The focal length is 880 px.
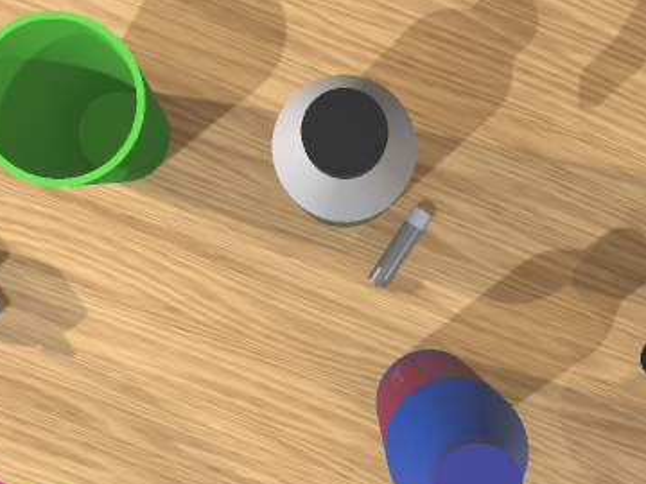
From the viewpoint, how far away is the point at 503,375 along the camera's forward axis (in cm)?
45.1

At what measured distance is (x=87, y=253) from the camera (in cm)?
45.7

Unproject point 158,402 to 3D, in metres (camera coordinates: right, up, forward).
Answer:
(-0.084, -0.082, 0.455)

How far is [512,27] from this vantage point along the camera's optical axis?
45.4 cm

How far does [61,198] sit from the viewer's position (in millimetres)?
458

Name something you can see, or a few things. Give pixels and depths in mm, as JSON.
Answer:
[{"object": "bottle", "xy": [451, 441], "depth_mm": 294}, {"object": "battery", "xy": [399, 248], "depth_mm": 443}, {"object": "cup", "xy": [65, 103], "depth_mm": 432}]

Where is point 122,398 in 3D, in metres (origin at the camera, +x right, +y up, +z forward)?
(-0.102, -0.081, 0.456)

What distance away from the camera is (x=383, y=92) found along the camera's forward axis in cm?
34.5

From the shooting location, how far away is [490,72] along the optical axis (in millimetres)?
453

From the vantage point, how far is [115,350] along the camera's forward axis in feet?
1.496

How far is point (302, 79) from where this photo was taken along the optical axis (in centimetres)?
45.6
